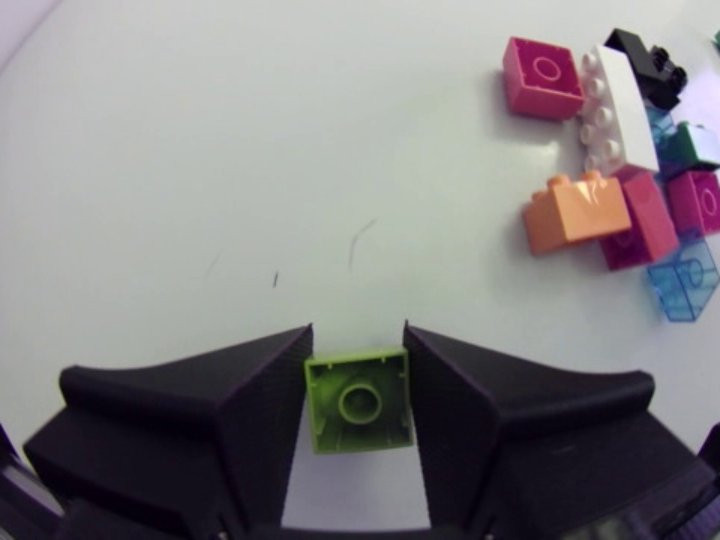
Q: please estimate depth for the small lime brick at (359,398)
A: Roughly 11 centimetres.
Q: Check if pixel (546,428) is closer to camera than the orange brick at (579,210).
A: Yes.
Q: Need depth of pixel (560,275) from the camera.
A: Roughly 12 centimetres.
